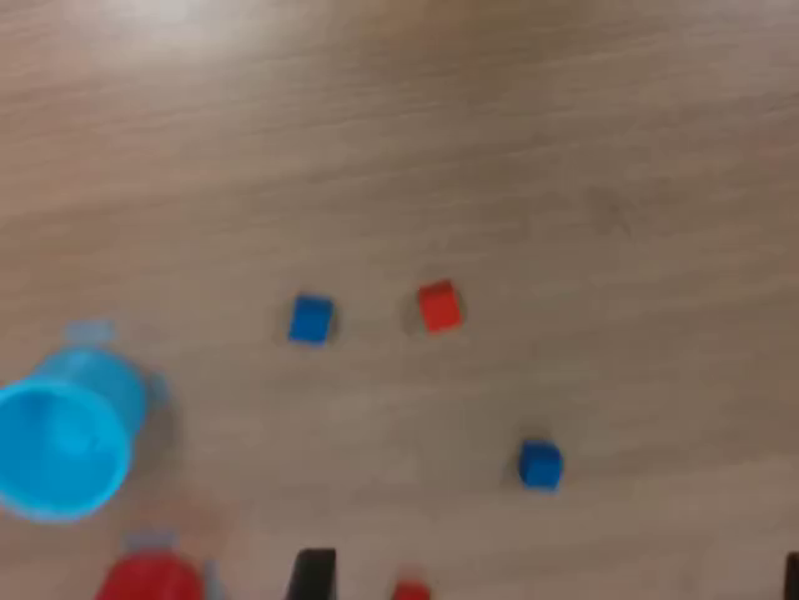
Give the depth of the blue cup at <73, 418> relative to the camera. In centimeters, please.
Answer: Approximately 56.8 cm.
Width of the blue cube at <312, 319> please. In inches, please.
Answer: Approximately 1.0 in.
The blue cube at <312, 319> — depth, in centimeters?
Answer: Approximately 52.5 cm.
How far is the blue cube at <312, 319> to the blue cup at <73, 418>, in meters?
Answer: Approximately 0.200 m.
